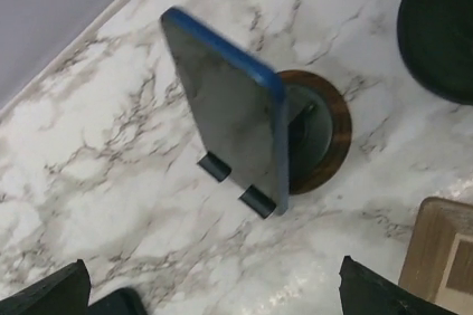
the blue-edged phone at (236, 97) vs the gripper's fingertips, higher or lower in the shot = higher
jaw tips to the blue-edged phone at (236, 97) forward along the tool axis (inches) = 3.4
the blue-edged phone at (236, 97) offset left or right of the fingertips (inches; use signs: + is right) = +0.4
